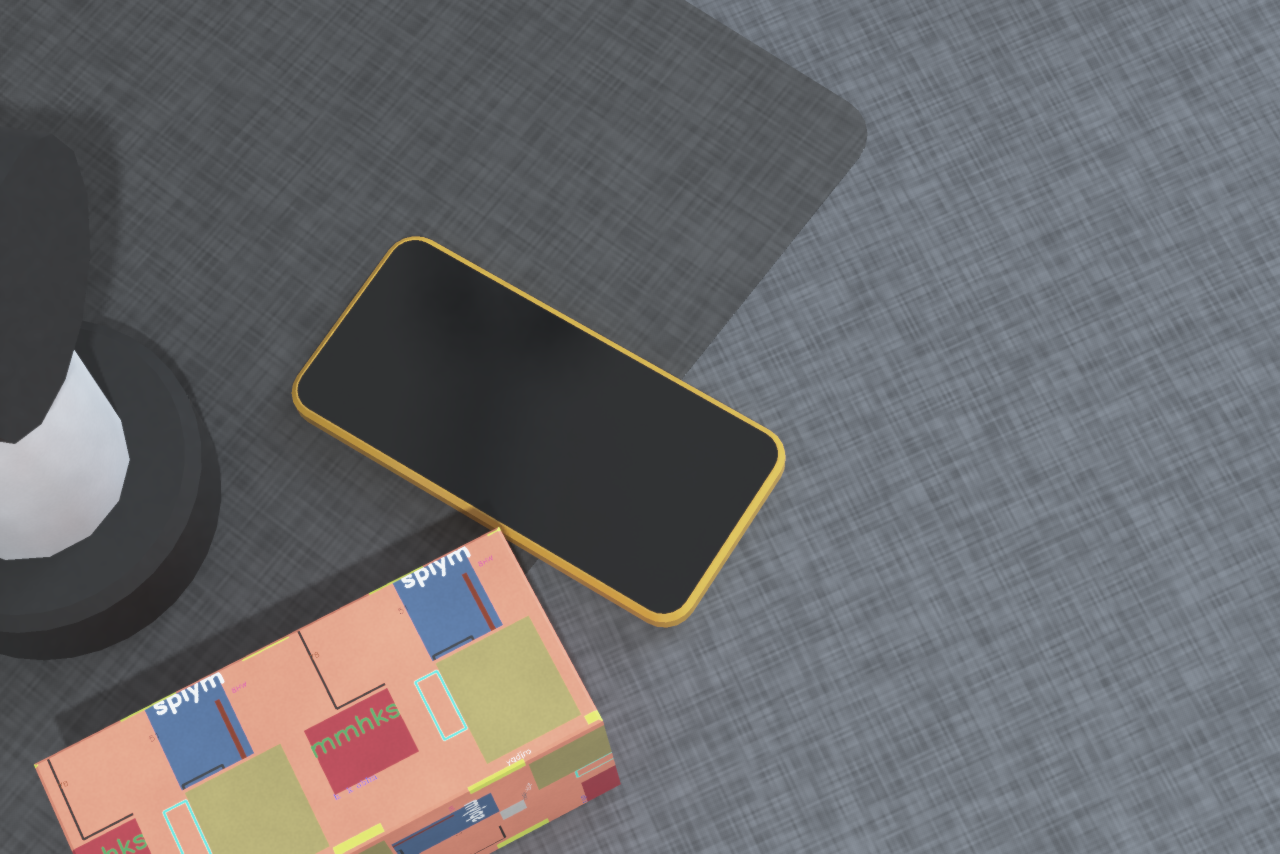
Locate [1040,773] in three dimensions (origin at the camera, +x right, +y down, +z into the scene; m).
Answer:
(0.114, 0.098, 0.734)

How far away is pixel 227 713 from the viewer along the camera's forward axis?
2.241ft

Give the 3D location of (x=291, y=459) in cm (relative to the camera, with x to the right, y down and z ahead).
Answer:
(-10.6, 1.0, 78.4)

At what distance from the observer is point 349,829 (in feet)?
2.196

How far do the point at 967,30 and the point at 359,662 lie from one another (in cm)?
29.5

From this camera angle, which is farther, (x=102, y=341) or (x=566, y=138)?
(x=566, y=138)

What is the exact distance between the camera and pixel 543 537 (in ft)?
2.496

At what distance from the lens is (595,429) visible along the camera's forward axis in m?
0.773

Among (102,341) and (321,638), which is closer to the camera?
(321,638)

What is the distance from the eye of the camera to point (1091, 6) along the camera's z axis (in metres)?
0.825

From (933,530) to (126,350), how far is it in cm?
24.4

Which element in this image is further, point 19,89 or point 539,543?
point 19,89

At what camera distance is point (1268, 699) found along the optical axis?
0.738 metres

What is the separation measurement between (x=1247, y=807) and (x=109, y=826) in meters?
0.313

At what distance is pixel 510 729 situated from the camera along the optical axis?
677 mm

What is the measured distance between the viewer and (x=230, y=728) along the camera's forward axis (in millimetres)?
682

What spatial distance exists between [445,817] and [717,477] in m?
0.142
